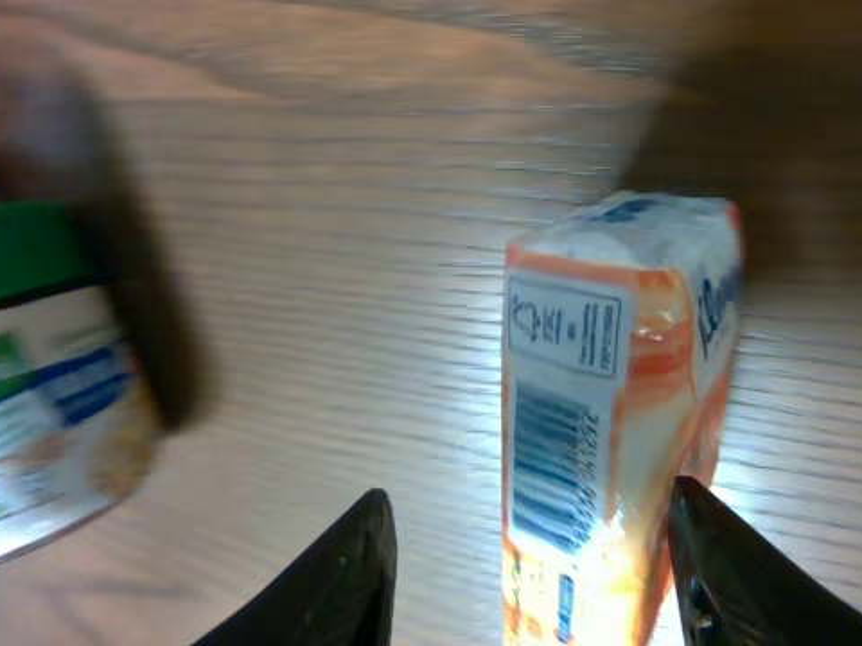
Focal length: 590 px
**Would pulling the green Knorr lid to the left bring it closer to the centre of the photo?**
no

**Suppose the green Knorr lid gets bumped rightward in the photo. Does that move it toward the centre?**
yes

